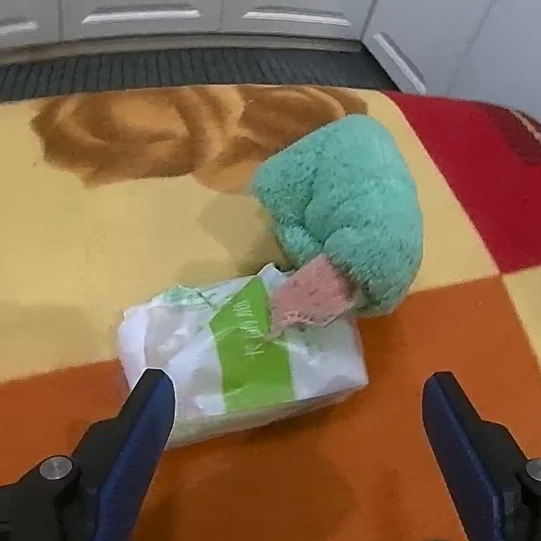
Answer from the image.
Operator: Suppose the image is a map with north at the top. Is the white-and-green packet at x=241, y=360 north of the green plush toy?
Robot: no
Operator: Assuming the lens faces south, is the white-and-green packet at x=241, y=360 west or east of the green plush toy?
Robot: east
Operator: If a robot asked for the item further left, in the camera's view, chose wrongly, which did it take, the white-and-green packet at x=241, y=360 or the green plush toy?
Robot: the green plush toy
Operator: Which of the white-and-green packet at x=241, y=360 or the green plush toy leaves more empty space between itself and the top of the image?
Robot: the white-and-green packet
